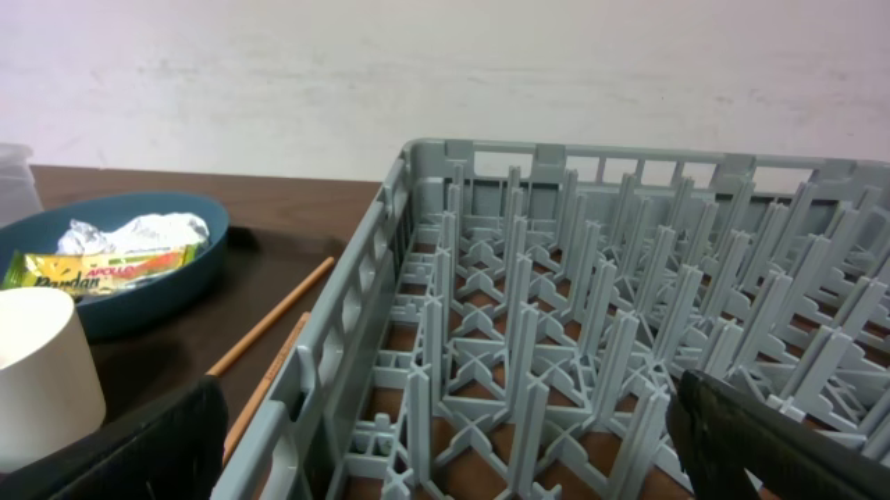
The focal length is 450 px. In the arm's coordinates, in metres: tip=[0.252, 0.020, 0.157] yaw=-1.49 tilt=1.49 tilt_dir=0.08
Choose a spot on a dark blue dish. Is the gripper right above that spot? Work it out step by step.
Dark blue dish: at (113, 314)
Spot straight below the gripper: below the image
Gap right in the image ≈ -0.238 m
Gap up in the image ≈ 0.190 m
Image right, in the arm's axes = (cos(yaw), sin(yaw)) = (cos(-1.49), sin(-1.49)) = (0.081, -0.997)
Image up, in the arm's axes = (-sin(yaw), cos(yaw)) = (0.997, 0.081)
Move = gap right · image right + gap up · image up = -0.238 · (0.081, -0.997) + 0.190 · (0.997, 0.081) = (0.170, 0.253) m
Goal = tip + move = (0.252, 0.020) + (0.170, 0.253) = (0.422, 0.273) m
Distance to move = √(0.170² + 0.253²) = 0.305 m
Lined up (within 0.02 m)? 0.305 ≥ 0.02, so no
